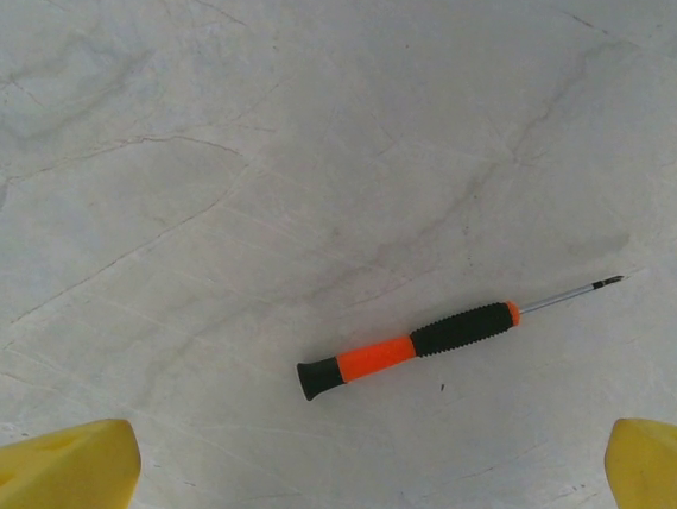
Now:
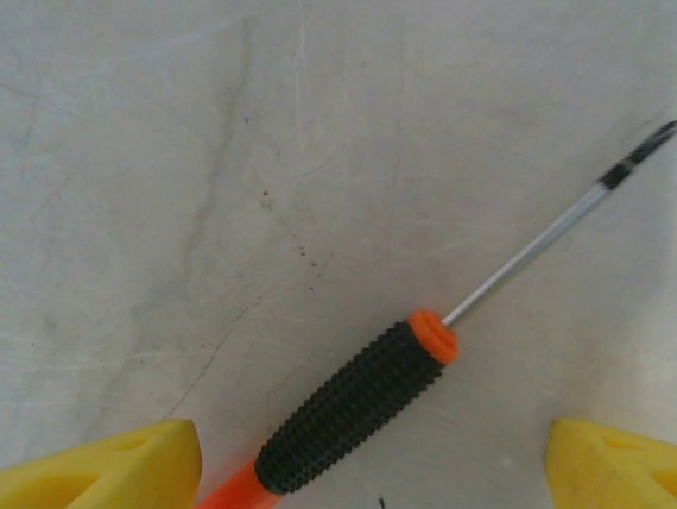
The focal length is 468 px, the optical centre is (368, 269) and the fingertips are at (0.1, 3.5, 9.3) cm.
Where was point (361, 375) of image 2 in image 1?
[477, 315]
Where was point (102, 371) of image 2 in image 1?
[347, 265]
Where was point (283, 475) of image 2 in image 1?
[420, 345]
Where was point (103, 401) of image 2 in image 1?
[338, 279]
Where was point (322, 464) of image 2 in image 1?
[439, 348]
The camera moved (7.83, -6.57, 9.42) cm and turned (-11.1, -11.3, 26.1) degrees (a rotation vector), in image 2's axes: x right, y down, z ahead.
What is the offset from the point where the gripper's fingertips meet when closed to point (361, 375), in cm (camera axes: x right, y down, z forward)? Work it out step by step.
Match in image 1: (477, 315)
Lens distortion: small
Without the rotation = (477, 315) rotated by (11.1, 11.3, -26.1) degrees = (568, 148)
Disparity in y = 148 - 375 = -227 px
Pixels from centre = 148 - 269 = -121 px
Depth = (focal length · move down - pixels from centre · move ahead) / disparity = (468 · (-6.57) - (-121) · 9.42) / (-227) = (-3074.76 - (-1139.82)) / (-227) = -1934.94 / (-227) = 8.5 cm
Right of the camera = (x - centre x) · depth / focal length = (361 - 368) · 8.5 / 468 = -0.1 cm
Down from the camera = (y - centre y) · depth / focal length = (375 - 269) · 8.5 / 468 = 1.9 cm
From the fingertips = (right, down, depth) - fingertips = (-0.1, 1.9, 8.5) - (0.1, 3.5, 9.3) = (-0.2, -1.6, -0.8) cm
Between the fingers? maybe
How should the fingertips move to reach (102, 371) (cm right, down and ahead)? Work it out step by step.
Match in image 1: (347, 265)
Lens distortion: small
Without the rotation = (347, 265) rotated by (11.1, 11.3, -26.1) degrees = (417, 164)
Disparity in x = 417 - 102 = 315 px
Pixels from centre = 417 - 368 = 49 px
Depth = (focal length · move right - pixels from centre · move ahead) / disparity = (468 · 7.83 - 49 · 9.42) / 315 = (3664.44 - 461.58) / 315 = 3202.86 / 315 = 10.2 cm
Right of the camera = (x - centre x) · depth / focal length = (102 - 368) · 10.2 / 468 = -5.8 cm
Down from the camera = (y - centre y) · depth / focal length = (371 - 269) · 10.2 / 468 = 2.2 cm
From the fingertips = (right, down, depth) - fingertips = (-5.8, 2.2, 10.2) - (0.1, 3.5, 9.3) = (-5.9, -1.3, 0.9) cm
Between the fingers? no
